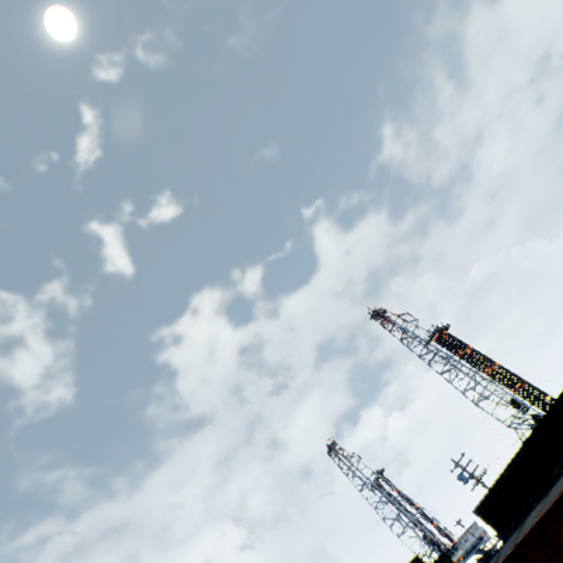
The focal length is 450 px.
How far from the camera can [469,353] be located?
6271 cm

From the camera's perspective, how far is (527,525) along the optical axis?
10.4 meters

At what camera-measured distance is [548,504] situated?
982 centimetres

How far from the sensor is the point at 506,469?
2572 centimetres

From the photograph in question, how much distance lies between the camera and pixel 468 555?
6423 cm

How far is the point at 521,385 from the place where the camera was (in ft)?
186

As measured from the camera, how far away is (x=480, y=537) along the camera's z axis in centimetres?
6594

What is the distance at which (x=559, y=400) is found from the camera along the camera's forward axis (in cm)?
2358
